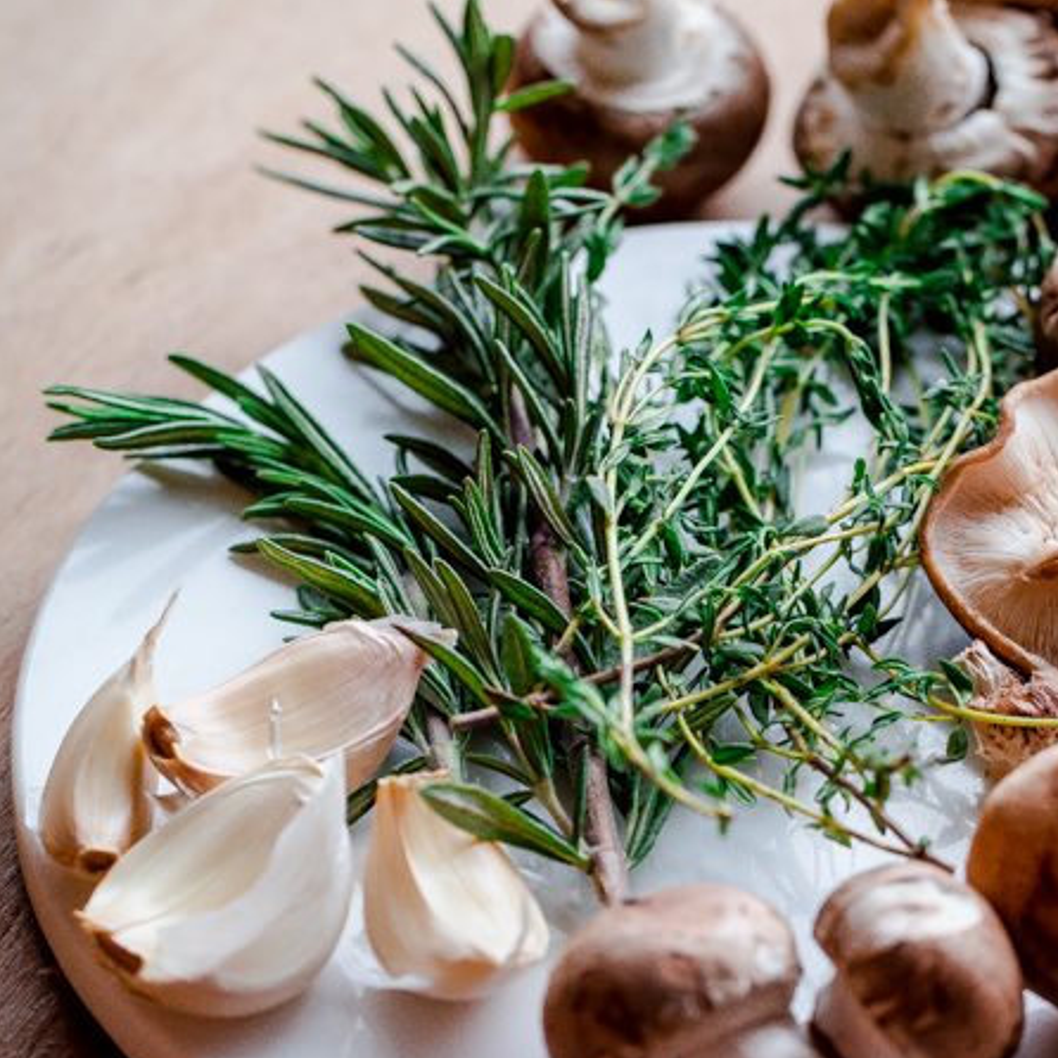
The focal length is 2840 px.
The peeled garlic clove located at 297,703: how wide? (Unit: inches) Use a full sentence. To fit around the peeled garlic clove located at 297,703, the fingers should spread 0.7 inches.
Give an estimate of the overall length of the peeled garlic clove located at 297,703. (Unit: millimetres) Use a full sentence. The object referred to as the peeled garlic clove located at 297,703 is roughly 36 millimetres long.
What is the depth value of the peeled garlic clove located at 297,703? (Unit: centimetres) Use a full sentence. The distance from the camera to the peeled garlic clove located at 297,703 is 32.0 centimetres.
